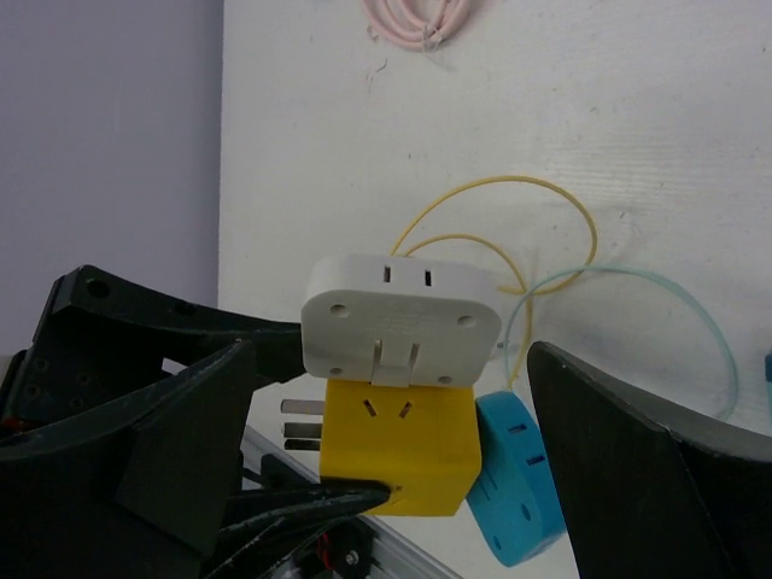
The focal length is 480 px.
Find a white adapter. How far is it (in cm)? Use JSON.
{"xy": [387, 320], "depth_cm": 14.8}
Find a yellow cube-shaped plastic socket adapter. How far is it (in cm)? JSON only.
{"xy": [408, 439], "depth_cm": 16.9}
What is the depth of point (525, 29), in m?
0.326
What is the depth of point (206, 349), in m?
0.199
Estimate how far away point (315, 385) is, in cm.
52.4
